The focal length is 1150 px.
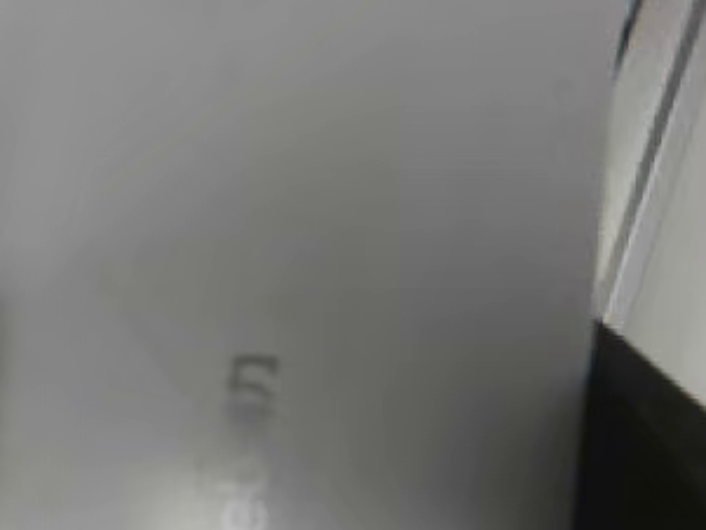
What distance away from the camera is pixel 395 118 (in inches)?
3.98

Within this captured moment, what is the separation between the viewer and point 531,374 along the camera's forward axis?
109 millimetres

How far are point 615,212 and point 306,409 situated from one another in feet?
0.467

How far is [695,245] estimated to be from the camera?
0.247 metres

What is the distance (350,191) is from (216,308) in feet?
0.054

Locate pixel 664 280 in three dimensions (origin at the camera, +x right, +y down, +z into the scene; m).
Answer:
(0.065, 0.003, 0.249)

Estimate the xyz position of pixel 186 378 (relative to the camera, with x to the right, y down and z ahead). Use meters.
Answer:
(-0.015, 0.011, 0.107)

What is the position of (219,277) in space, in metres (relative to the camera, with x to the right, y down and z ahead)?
(-0.012, 0.001, 0.105)

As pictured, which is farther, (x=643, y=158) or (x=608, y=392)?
(x=643, y=158)

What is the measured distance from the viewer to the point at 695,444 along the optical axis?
94 millimetres

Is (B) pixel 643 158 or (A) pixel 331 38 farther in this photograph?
(B) pixel 643 158

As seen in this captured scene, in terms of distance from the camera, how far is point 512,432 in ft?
0.364

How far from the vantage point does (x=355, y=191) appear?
10.3cm

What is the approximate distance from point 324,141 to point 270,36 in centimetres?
1.1

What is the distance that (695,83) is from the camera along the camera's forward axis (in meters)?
0.232

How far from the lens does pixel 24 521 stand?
0.366 feet

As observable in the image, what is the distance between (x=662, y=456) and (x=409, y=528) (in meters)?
0.030

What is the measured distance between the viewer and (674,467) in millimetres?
91

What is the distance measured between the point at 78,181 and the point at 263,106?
0.018 meters
